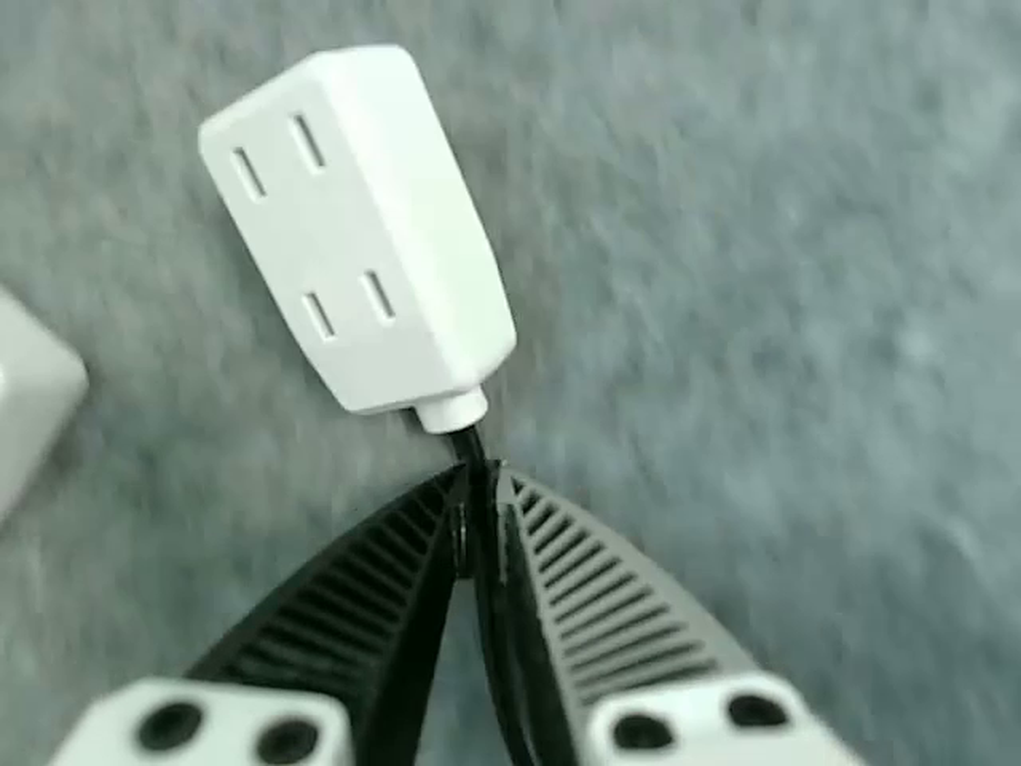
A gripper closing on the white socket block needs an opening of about 3.8 centimeters.
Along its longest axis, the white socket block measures 6.3 centimeters.
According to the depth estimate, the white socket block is 11.4 centimeters from the camera.
